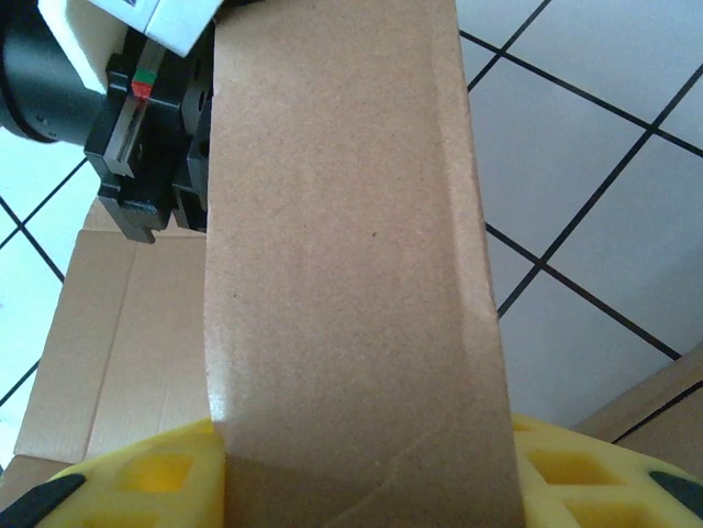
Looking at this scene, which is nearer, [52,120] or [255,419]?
[255,419]

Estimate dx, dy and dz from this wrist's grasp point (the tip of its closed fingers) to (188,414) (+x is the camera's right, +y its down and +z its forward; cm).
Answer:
(-9.6, 4.9, 15.5)

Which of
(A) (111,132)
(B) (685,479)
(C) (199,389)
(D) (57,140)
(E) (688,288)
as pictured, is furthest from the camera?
(C) (199,389)

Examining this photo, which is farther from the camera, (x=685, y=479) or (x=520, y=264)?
(x=520, y=264)

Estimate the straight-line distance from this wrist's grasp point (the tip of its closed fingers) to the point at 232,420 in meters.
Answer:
0.033

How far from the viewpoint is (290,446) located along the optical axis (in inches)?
2.63

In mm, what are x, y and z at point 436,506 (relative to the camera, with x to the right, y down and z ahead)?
(12, 34, 62)

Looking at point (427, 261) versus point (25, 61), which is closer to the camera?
point (427, 261)

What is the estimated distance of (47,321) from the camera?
0.290 metres

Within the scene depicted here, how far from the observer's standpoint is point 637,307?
0.214 m

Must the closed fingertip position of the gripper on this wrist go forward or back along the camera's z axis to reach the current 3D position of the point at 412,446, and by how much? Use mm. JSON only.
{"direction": "back", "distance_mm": 29}

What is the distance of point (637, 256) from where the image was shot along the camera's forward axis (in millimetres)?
220

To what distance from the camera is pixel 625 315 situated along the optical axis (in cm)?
21.4

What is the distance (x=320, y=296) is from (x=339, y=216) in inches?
0.56

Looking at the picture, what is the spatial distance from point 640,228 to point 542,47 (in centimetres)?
12.9

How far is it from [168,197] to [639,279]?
22.1 centimetres

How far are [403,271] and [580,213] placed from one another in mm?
201

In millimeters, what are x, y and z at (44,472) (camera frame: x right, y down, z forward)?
(-182, 121, 254)

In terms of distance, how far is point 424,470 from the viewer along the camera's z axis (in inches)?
2.47

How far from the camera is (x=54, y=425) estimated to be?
0.869 feet

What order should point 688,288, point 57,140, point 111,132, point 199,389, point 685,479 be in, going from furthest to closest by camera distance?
point 199,389
point 688,288
point 57,140
point 111,132
point 685,479

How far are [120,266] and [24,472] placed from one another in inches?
5.25

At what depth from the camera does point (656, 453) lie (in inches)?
6.03

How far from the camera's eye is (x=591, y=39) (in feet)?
0.860

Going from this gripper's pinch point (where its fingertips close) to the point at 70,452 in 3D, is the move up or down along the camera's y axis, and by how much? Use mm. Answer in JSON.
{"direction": "down", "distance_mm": 76}

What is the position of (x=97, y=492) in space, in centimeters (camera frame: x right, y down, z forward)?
(-3.6, 3.2, 6.1)

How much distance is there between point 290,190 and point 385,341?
0.103 ft
